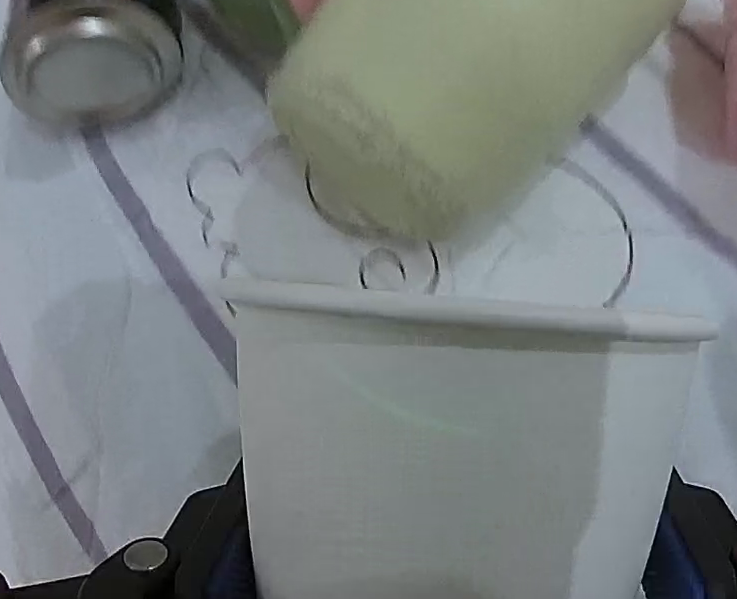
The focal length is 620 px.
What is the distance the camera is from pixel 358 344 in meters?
0.07

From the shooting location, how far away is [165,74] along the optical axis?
0.614ft

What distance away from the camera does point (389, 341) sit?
0.07m

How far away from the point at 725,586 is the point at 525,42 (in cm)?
11.4

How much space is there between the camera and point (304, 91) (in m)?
0.13

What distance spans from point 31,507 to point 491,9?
18.5 cm

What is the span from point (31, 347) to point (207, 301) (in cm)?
6.4

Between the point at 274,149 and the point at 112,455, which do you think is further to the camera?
the point at 274,149

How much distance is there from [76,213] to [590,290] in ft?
0.54

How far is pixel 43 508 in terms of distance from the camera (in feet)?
0.52

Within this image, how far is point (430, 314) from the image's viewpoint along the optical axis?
68mm

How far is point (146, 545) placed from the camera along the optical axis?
0.08 meters

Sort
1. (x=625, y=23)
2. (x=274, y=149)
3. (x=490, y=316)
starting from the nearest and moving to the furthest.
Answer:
1. (x=490, y=316)
2. (x=625, y=23)
3. (x=274, y=149)

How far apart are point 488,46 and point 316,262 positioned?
0.08m

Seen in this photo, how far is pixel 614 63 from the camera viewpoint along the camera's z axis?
0.464ft

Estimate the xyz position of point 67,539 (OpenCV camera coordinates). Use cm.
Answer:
(-9.0, 7.0, 15.6)

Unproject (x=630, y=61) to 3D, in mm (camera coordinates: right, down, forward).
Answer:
(70, -65, 148)

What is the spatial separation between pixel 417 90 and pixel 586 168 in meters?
0.07

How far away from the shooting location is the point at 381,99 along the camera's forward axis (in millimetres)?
123

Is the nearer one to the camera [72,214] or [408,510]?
[408,510]

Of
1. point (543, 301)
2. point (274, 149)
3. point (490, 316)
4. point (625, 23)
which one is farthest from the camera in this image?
point (274, 149)

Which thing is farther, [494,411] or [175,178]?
[175,178]

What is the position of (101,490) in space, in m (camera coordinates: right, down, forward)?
(-0.078, 0.054, 0.160)
